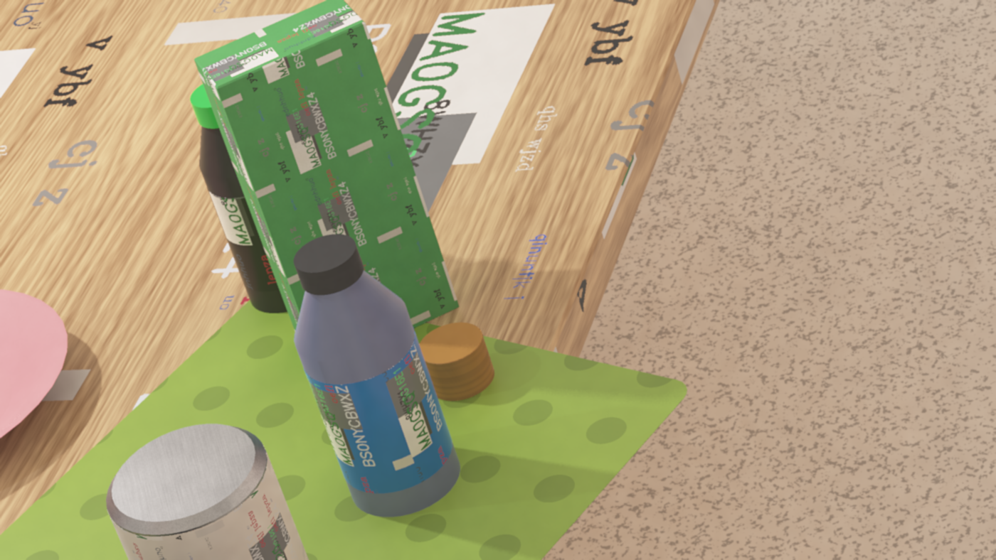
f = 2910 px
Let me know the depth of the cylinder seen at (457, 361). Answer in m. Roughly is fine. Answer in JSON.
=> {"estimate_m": 1.4}
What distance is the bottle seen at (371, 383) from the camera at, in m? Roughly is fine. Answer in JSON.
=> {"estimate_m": 1.3}
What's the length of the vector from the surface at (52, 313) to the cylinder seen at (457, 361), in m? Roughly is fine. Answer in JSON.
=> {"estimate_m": 0.3}
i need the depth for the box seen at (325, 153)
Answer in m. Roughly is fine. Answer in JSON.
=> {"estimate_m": 1.5}
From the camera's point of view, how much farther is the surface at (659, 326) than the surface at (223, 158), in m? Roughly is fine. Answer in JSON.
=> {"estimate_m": 1.0}
